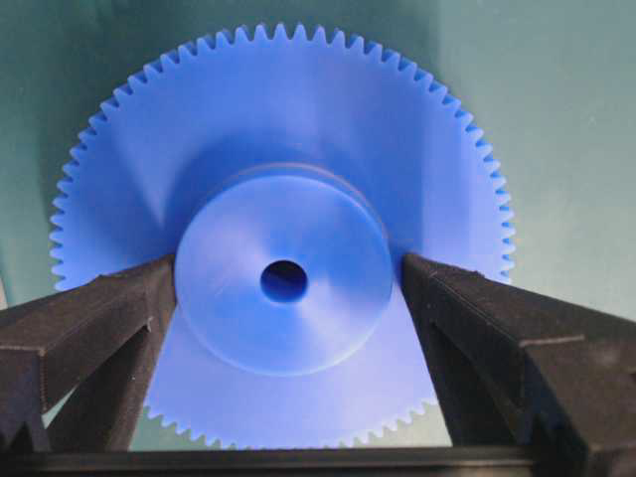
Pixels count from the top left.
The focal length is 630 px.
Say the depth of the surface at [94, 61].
16.7 centimeters or so.

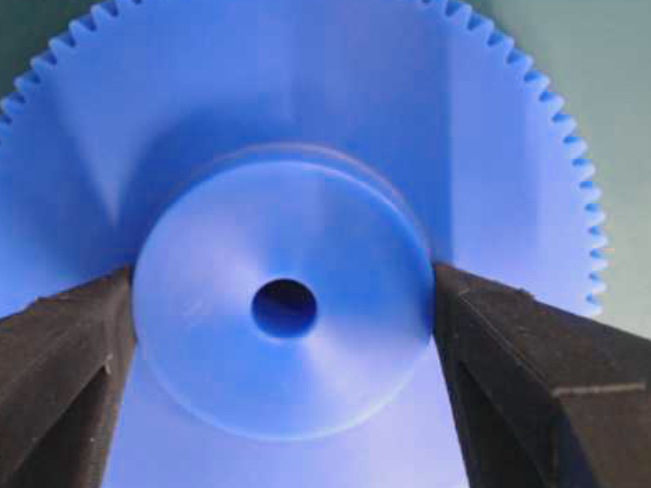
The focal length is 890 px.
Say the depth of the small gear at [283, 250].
15.1 centimeters or so.

